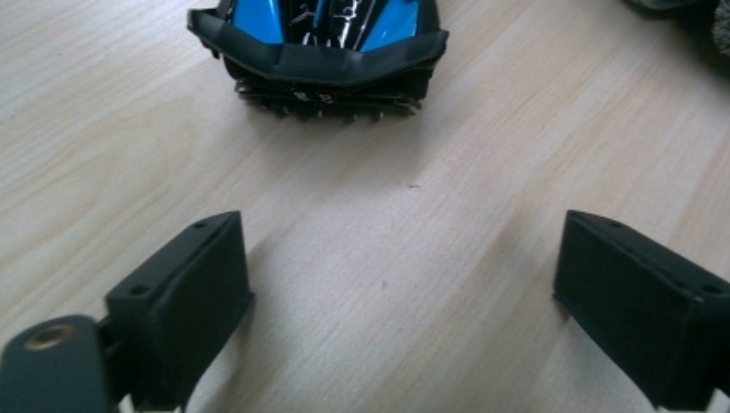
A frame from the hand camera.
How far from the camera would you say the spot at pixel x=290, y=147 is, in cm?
12.3 cm.

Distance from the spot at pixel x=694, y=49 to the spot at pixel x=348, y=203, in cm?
14.8 cm.

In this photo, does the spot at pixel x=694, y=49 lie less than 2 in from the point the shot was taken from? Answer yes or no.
No.

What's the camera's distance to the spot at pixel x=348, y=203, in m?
0.114 m.

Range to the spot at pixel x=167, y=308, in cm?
6.1 cm.

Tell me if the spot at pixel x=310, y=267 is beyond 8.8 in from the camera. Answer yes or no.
No.

